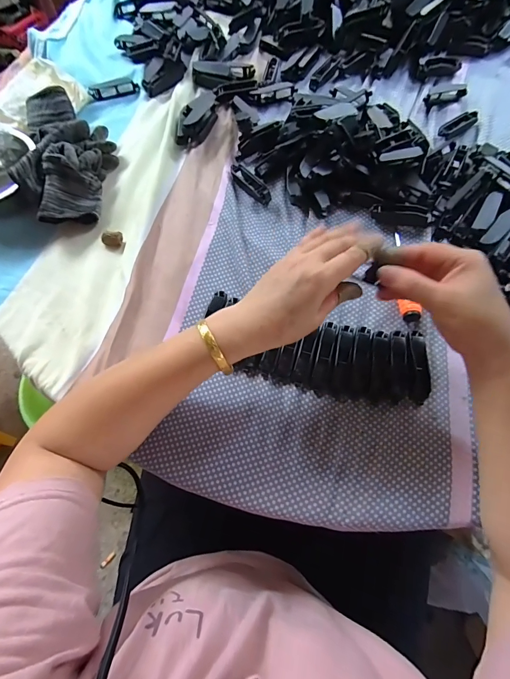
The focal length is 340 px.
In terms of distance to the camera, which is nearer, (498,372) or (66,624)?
(66,624)

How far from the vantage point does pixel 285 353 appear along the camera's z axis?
358 mm

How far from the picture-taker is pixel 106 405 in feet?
0.922

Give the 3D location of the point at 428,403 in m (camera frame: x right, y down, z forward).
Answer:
(0.173, 0.064, 0.341)

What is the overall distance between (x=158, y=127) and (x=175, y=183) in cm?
12.0

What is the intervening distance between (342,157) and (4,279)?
0.454 metres

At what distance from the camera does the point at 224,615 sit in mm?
265

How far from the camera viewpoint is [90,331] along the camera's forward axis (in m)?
0.391

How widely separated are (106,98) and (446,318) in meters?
0.615

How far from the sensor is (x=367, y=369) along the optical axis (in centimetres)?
34.6

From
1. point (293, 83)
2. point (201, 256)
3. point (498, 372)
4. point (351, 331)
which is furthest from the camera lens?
point (293, 83)

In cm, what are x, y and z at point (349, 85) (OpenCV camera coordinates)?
(14.9, -40.3, 54.1)

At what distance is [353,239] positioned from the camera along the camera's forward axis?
0.951ft

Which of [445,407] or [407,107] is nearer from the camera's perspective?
[445,407]

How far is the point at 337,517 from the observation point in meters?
0.307

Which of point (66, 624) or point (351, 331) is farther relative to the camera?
point (351, 331)

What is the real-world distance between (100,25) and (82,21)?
39 millimetres

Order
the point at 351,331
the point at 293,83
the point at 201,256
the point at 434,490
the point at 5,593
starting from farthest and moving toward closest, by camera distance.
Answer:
the point at 293,83, the point at 201,256, the point at 351,331, the point at 434,490, the point at 5,593

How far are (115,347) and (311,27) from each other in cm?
60.2

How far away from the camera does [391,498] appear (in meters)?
0.311

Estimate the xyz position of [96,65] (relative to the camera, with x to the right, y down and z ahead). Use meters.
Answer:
(-0.273, -0.472, 0.588)

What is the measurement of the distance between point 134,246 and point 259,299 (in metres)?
0.223

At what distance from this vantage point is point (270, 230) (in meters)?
0.433
